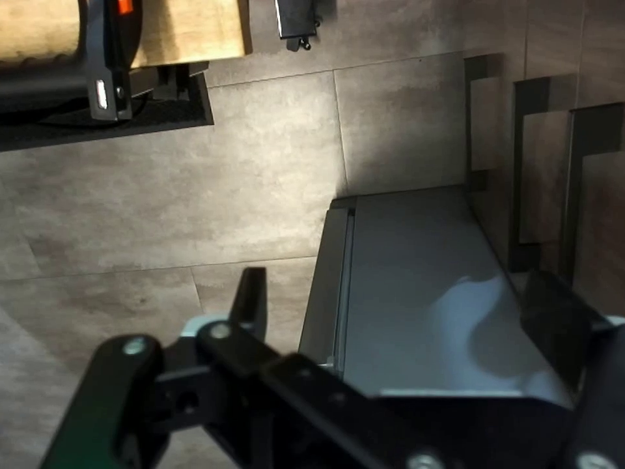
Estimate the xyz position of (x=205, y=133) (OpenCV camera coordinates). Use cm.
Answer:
(-25.5, -24.0, 113.4)

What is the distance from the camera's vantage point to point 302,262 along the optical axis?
1.248 m

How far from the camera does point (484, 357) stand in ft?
1.922

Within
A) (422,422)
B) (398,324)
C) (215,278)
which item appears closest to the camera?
(422,422)

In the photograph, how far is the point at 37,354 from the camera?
150.0 cm

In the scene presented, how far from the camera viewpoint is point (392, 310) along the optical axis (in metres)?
0.704

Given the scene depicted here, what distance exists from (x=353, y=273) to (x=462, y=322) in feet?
0.718

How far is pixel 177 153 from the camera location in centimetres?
116.2

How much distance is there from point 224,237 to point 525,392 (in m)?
0.868

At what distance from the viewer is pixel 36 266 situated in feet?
4.443

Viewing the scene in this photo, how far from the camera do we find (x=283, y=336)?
1.357 meters

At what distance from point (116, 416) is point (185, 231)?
1.201m

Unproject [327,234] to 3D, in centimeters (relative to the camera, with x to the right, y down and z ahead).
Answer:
(3.0, -0.1, 98.5)

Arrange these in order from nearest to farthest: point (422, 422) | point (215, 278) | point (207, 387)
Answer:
1. point (422, 422)
2. point (207, 387)
3. point (215, 278)

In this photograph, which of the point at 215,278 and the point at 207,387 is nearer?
the point at 207,387

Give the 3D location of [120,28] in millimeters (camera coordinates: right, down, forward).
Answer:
(-130, -140, 323)

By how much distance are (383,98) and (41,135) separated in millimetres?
841

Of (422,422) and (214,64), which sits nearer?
(422,422)

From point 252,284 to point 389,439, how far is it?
76 mm

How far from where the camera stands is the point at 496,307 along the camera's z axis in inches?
26.34

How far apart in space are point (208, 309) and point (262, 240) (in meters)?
0.279

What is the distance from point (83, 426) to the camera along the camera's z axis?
84mm

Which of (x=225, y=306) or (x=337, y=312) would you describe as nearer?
(x=337, y=312)
